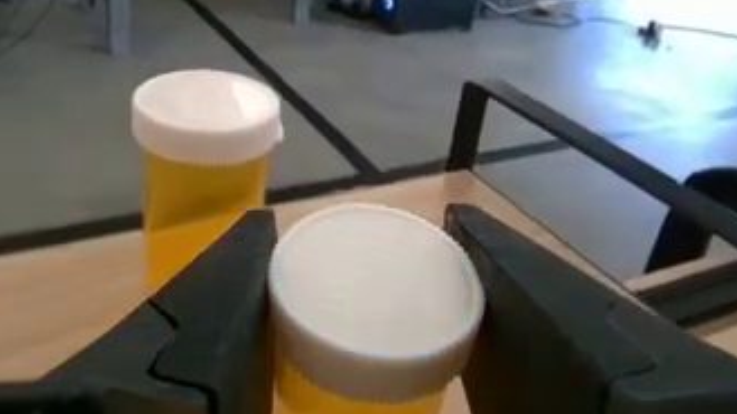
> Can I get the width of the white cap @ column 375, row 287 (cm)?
2.5
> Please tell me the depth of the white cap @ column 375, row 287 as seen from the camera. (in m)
0.086
